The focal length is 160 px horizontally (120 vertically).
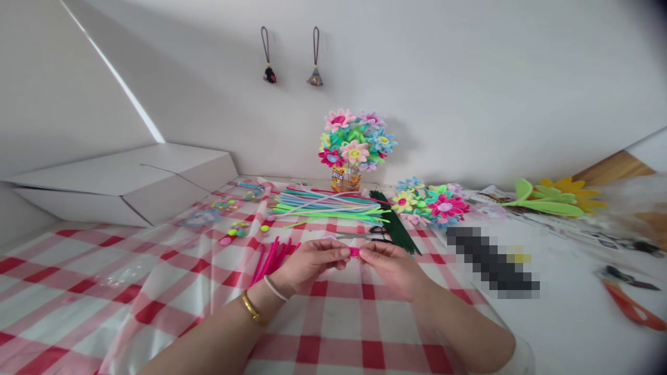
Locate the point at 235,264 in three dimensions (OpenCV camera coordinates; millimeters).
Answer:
(-199, 197, 319)

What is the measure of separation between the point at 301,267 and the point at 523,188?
794 millimetres

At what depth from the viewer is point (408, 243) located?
0.401 metres

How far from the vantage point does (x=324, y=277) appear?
30.3 cm

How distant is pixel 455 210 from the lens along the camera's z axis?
15.65 inches

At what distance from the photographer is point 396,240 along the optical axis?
1.330 ft

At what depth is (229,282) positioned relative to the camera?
0.946ft

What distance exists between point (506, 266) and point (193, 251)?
651 mm

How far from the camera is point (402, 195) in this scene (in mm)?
470

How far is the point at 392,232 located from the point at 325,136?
0.385 metres

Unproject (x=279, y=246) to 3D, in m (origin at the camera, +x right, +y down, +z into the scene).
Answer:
(-0.126, 0.169, 0.358)

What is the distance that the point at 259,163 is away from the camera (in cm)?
64.8

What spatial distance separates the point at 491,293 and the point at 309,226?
0.405m

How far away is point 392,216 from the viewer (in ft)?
1.602

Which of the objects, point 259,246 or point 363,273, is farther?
point 259,246

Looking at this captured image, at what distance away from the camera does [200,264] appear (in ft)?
1.036

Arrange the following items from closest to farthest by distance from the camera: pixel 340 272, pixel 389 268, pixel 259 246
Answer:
pixel 389 268, pixel 340 272, pixel 259 246

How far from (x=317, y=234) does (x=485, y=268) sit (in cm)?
37.0

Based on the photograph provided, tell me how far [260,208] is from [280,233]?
0.121m

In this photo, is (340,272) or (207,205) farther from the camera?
(207,205)

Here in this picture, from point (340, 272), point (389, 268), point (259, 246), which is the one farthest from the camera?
point (259, 246)

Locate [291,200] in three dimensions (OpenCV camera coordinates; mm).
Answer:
(-138, 48, 494)
